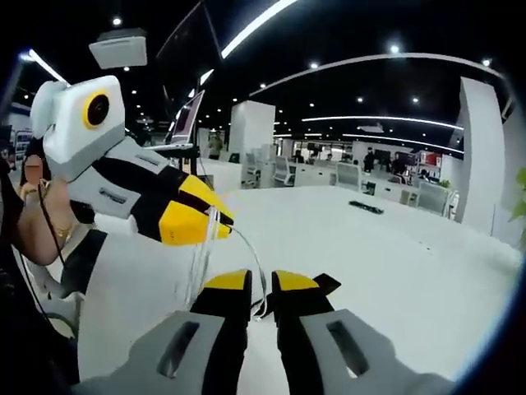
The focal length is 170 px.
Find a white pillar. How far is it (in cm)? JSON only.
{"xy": [252, 118], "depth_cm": 445.5}
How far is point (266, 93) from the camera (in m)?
4.102
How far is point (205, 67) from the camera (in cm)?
56.3
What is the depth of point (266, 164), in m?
3.944
